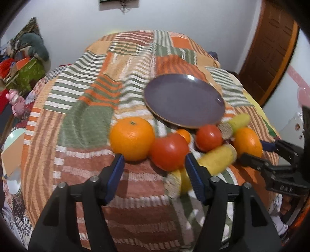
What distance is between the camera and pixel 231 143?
185 millimetres

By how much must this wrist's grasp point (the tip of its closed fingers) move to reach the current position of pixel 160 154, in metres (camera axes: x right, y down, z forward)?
(0.007, -0.001, 0.004)

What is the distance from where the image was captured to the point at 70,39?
2.619ft

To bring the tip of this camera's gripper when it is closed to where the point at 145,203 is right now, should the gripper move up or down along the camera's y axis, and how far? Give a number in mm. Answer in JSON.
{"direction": "down", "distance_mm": 60}

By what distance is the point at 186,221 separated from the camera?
0.100 meters

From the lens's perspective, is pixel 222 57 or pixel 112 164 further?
pixel 222 57

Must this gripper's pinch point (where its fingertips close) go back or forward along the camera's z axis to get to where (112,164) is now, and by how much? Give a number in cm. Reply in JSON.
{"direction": "back", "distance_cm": 3.7}

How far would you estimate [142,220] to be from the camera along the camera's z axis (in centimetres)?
10.3

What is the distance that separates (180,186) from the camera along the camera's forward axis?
0.120m

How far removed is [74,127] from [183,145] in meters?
0.187

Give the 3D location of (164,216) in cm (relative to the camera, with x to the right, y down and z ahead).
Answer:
(1.0, 10.4, 10.7)

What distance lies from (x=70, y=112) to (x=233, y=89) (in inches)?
18.24

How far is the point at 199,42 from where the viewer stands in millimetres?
1244

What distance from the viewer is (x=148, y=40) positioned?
1.618ft

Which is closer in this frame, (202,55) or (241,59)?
(202,55)

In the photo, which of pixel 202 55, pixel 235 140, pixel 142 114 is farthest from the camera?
pixel 202 55

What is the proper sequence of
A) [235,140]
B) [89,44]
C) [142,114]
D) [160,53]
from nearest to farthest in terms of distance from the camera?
[235,140], [142,114], [160,53], [89,44]

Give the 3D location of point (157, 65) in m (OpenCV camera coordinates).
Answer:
(0.006, -0.196, 0.358)

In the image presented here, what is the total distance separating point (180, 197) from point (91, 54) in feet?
1.654

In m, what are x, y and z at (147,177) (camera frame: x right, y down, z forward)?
(-0.011, 0.072, 0.150)

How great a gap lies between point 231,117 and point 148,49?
38.7cm

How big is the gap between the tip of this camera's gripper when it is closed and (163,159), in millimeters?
11

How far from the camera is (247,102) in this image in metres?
0.311

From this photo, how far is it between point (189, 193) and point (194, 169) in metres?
0.073

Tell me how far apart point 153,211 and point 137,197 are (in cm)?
2.8

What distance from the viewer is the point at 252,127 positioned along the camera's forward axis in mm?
240

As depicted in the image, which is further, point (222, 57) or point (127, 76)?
point (222, 57)
